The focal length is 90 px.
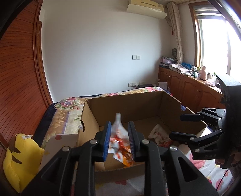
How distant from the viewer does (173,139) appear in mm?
140

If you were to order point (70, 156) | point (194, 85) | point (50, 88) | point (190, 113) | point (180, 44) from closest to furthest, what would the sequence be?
point (70, 156) → point (190, 113) → point (194, 85) → point (180, 44) → point (50, 88)

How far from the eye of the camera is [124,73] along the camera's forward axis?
6.114 ft

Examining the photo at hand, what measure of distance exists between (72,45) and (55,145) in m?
1.748

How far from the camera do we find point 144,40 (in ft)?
5.217

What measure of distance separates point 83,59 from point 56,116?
1262mm

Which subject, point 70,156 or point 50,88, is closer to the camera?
point 70,156

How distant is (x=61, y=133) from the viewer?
0.545 meters

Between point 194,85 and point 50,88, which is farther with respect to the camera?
point 50,88

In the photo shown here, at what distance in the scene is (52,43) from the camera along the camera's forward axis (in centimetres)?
117.9

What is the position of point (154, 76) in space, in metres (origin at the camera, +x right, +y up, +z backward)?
(0.803, 0.551, -2.036)

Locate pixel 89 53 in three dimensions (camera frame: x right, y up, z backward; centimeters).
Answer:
(-57.3, 87.6, -151.6)

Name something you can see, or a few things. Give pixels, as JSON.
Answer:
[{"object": "orange packet", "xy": [120, 145]}]

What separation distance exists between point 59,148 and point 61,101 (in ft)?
2.852

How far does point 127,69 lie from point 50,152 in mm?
1855

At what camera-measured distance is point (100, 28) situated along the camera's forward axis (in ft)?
4.316

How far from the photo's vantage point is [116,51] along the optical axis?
161.2 centimetres

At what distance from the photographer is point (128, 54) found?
168.3cm
